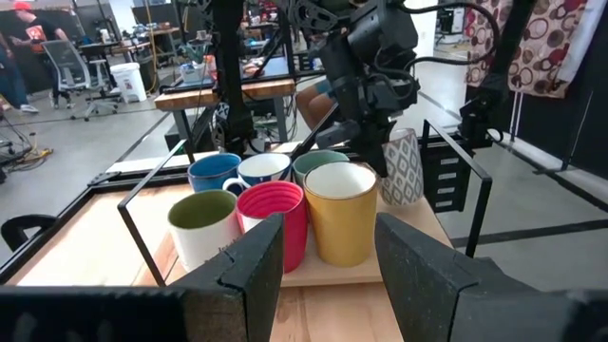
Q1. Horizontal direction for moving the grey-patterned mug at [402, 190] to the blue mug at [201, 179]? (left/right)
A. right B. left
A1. B

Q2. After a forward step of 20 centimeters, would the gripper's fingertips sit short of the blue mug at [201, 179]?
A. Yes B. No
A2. A

